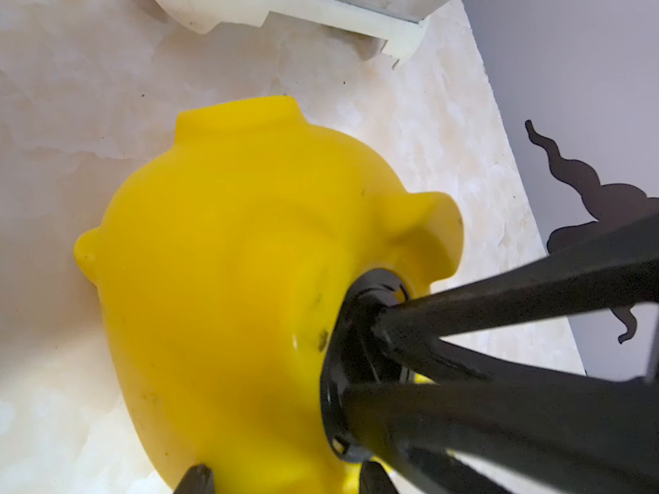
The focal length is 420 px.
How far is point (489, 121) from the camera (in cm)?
38.1
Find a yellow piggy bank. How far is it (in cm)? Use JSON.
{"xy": [240, 232], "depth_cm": 9.0}
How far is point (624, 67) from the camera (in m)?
0.39
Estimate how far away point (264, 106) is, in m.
0.11
